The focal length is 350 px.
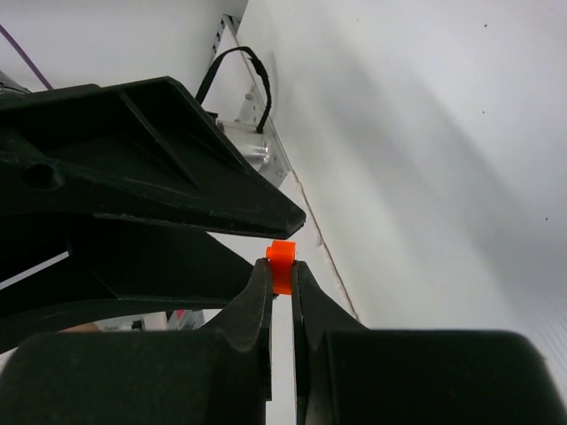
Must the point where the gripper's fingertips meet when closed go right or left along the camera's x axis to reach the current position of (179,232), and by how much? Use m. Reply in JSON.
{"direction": "left", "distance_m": 0.050}

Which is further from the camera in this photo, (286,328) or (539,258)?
(286,328)

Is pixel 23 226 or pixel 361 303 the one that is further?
pixel 361 303

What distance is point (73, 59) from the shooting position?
72.1 centimetres

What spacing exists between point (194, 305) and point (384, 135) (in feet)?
0.976

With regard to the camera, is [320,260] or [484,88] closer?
[484,88]

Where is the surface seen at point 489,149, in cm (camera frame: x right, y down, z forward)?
(16.2, -5.5, 28.1)

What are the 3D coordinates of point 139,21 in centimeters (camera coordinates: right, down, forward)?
(-30.6, -39.7, 70.1)

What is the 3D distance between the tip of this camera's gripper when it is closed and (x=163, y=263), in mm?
52

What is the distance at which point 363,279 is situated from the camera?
1.324ft

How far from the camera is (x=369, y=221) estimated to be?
1.292 ft

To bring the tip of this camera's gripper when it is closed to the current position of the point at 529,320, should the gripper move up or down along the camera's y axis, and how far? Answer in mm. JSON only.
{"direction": "down", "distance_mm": 56}

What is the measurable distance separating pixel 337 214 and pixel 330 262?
0.203ft

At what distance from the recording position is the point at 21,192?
0.099m

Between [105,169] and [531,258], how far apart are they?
28.2cm

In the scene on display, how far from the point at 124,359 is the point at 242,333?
0.044m

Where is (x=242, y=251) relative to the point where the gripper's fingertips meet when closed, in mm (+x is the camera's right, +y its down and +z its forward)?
(-88, 43, 516)

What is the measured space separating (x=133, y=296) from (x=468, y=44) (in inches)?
12.57

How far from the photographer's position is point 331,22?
0.443 metres

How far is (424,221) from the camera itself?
33.3 cm

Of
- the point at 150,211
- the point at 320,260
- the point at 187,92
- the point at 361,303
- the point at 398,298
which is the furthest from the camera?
the point at 320,260

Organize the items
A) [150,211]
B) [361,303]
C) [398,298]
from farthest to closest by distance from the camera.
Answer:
[361,303]
[398,298]
[150,211]

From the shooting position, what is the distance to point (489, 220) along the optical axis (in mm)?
281

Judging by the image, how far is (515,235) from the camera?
26.5cm

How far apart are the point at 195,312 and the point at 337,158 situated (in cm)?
60.9

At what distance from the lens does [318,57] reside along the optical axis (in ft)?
1.534

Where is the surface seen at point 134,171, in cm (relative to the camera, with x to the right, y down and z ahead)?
(-5.4, -1.6, 11.9)
